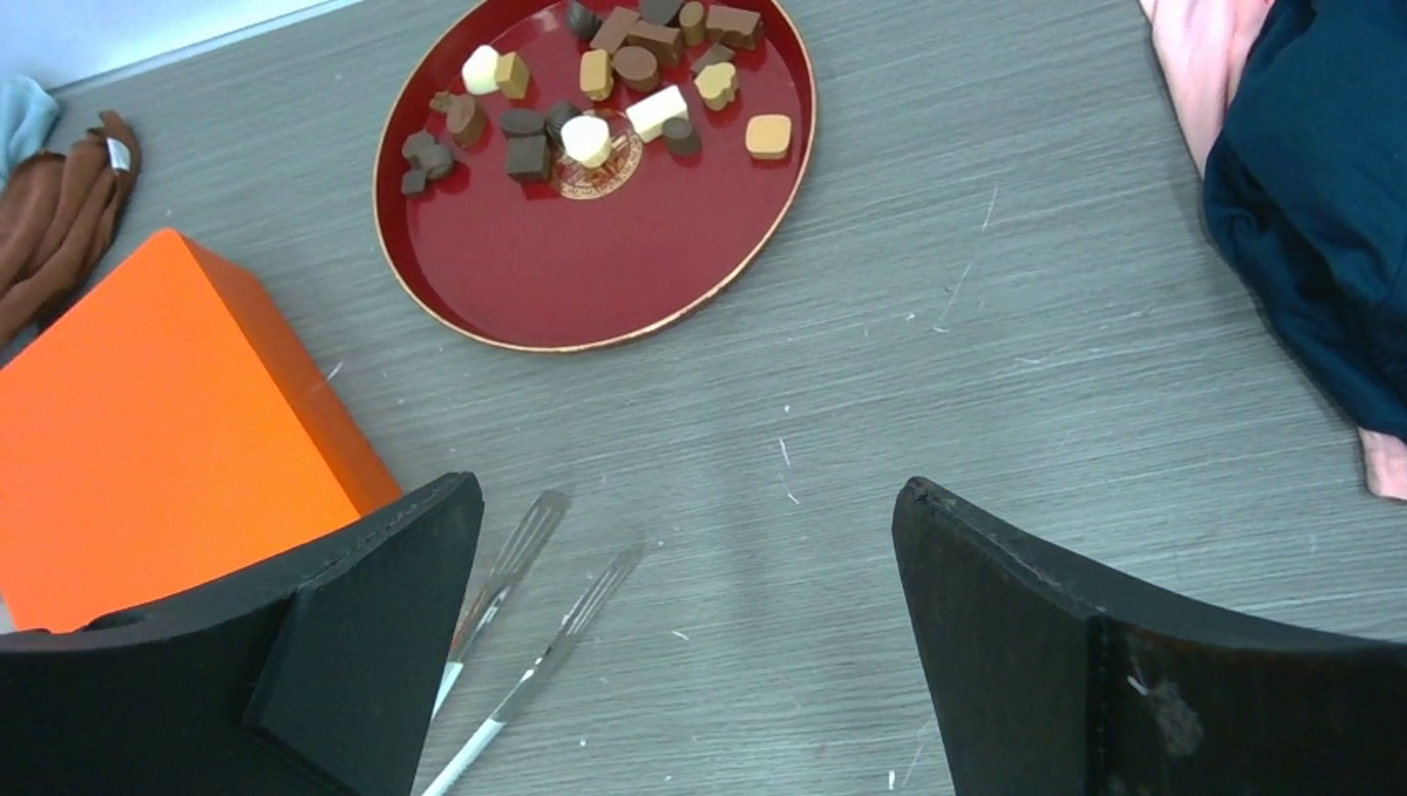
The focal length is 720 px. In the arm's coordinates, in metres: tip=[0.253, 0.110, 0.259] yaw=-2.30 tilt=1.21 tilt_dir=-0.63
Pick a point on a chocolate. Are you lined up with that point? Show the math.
Chocolate: at (637, 65)
Going straight down, the gripper lands at: (804, 588)
Gap right in the image ≈ -0.088 m
Gap up in the image ≈ 0.336 m
Image right, in the arm's axes = (cos(yaw), sin(yaw)) = (cos(-2.30), sin(-2.30)) = (-0.666, -0.746)
Image up, in the arm's axes = (-sin(yaw), cos(yaw)) = (0.746, -0.666)
Move = gap right × image right + gap up × image up = -0.088 × (-0.666, -0.746) + 0.336 × (0.746, -0.666) = (0.309, -0.158) m
Goal = tip + move = (0.253, 0.110) + (0.309, -0.158) = (0.562, -0.048) m
Length of the move = √(0.309² + (-0.158)²) = 0.347 m
Lined up (within 0.02 m)? 0.347 ≥ 0.02, so no
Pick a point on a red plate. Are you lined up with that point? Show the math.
Red plate: at (564, 266)
Going straight down, the gripper lands at: (804, 588)
Gap right in the image ≈ -0.142 m
Gap up in the image ≈ 0.206 m
Image right, in the arm's axes = (cos(yaw), sin(yaw)) = (cos(-2.30), sin(-2.30)) = (-0.666, -0.746)
Image up, in the arm's axes = (-sin(yaw), cos(yaw)) = (0.746, -0.666)
Move = gap right × image right + gap up × image up = -0.142 × (-0.666, -0.746) + 0.206 × (0.746, -0.666) = (0.248, -0.031) m
Goal = tip + move = (0.253, 0.110) + (0.248, -0.031) = (0.501, 0.079) m
Length of the move = √(0.248² + (-0.031)²) = 0.250 m
Lined up (within 0.02 m)? 0.250 ≥ 0.02, so no
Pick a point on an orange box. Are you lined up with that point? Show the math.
Orange box: at (188, 456)
Going straight down, the gripper lands at: (804, 588)
Gap right in the image ≈ -0.338 m
Gap up in the image ≈ 0.074 m
Image right, in the arm's axes = (cos(yaw), sin(yaw)) = (cos(-2.30), sin(-2.30)) = (-0.666, -0.746)
Image up, in the arm's axes = (-sin(yaw), cos(yaw)) = (0.746, -0.666)
Move = gap right × image right + gap up × image up = -0.338 × (-0.666, -0.746) + 0.074 × (0.746, -0.666) = (0.280, 0.203) m
Goal = tip + move = (0.253, 0.110) + (0.280, 0.203) = (0.533, 0.313) m
Length of the move = √(0.280² + 0.203²) = 0.346 m
Lined up (within 0.02 m)? 0.346 ≥ 0.02, so no
